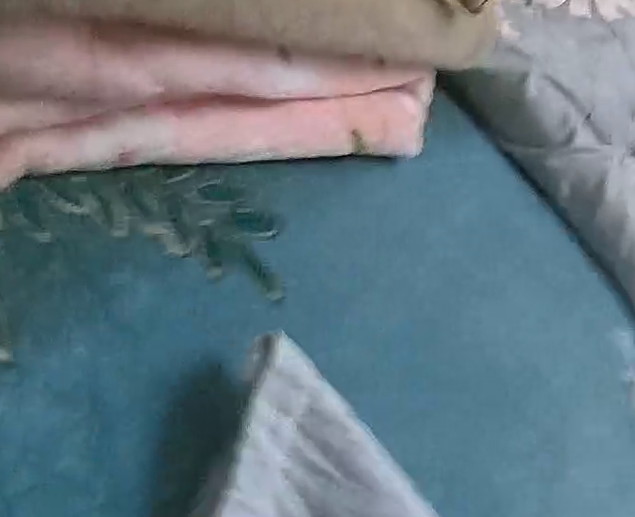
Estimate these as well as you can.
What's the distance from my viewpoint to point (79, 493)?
108 millimeters
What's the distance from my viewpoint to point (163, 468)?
125 millimeters
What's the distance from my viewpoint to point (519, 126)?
434 millimeters
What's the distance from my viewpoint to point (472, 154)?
385 millimeters
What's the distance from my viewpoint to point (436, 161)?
334 millimeters
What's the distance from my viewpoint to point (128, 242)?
165 millimeters
